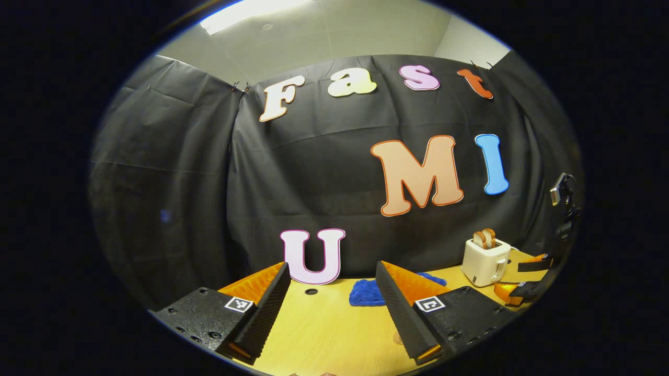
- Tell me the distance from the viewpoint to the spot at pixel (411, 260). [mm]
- approx. 557 mm
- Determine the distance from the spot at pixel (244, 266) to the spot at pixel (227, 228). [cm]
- approx. 24.7 cm
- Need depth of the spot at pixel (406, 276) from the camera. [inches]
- approx. 4.2 in
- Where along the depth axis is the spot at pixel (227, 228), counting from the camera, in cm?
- approx. 72.7 cm
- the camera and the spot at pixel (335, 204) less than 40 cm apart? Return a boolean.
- false
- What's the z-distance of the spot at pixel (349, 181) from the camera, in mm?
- approx. 624 mm
